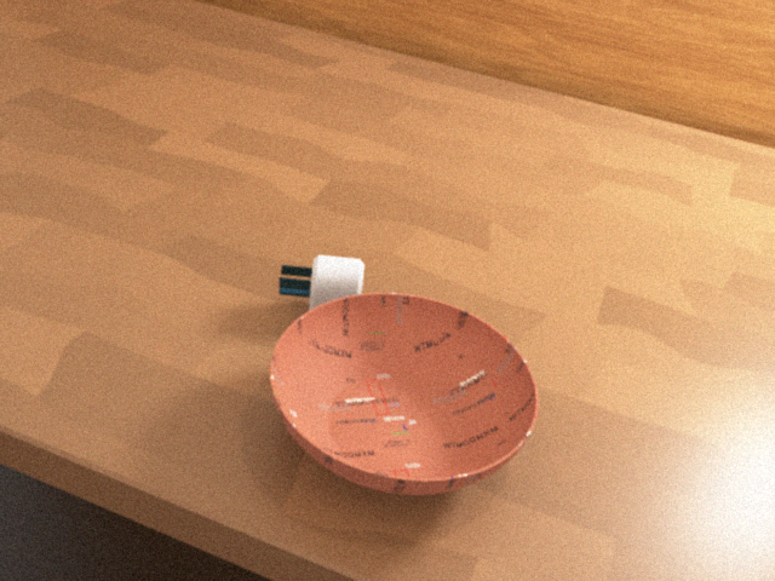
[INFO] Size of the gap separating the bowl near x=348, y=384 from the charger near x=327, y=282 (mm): 19
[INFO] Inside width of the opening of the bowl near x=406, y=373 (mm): 128
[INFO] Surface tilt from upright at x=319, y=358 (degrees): 47
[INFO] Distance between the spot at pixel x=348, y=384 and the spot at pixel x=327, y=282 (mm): 63
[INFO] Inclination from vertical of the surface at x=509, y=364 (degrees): 21
